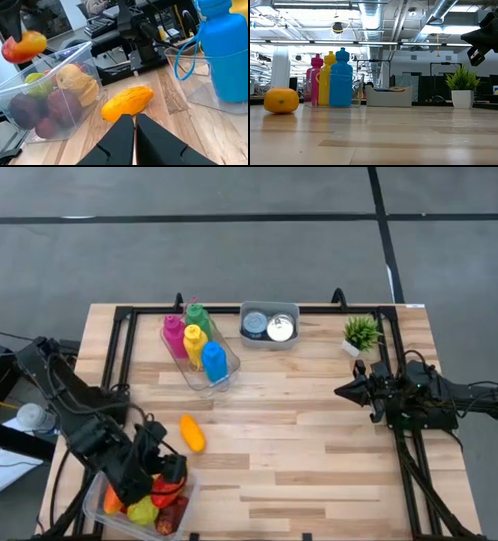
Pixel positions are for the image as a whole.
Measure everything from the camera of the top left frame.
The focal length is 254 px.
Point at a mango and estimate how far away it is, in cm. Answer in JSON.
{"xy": [23, 46], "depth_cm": 50.7}
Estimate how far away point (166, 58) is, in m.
0.734
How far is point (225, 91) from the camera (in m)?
0.415
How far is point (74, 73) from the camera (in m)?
0.566
